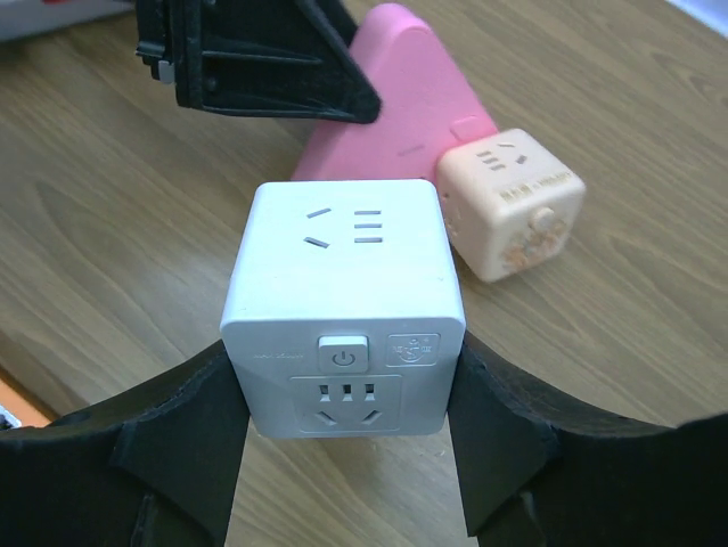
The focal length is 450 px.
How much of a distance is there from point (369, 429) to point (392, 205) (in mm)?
67

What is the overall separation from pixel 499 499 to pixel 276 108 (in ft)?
0.56

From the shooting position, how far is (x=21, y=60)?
11.96 inches

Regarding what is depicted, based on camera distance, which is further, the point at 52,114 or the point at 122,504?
the point at 52,114

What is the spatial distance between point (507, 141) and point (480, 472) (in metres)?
0.19

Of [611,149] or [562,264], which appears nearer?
[562,264]

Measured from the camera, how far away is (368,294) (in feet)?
0.36

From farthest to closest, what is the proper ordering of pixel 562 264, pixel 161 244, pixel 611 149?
pixel 611 149, pixel 562 264, pixel 161 244

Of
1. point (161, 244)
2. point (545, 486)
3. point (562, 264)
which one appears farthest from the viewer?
point (562, 264)

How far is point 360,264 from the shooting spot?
0.12 metres

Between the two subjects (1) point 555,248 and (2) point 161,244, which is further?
(2) point 161,244

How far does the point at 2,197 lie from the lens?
10.71 inches

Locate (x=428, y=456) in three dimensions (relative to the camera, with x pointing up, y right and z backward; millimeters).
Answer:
(-101, 36, -247)

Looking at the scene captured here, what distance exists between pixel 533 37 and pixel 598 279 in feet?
0.66

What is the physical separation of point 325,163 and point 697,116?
0.31 m

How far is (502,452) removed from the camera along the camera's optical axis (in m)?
0.08

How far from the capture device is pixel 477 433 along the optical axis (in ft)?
0.33

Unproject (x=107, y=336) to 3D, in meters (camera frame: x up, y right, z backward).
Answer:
(-0.036, -0.144, -0.252)

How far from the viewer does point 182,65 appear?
174 millimetres

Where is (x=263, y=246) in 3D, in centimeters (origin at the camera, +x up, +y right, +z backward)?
(0.7, -2.7, -12.1)

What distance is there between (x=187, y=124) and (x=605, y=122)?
300 millimetres

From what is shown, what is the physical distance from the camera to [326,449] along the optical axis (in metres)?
0.24

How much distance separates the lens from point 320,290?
0.11 meters
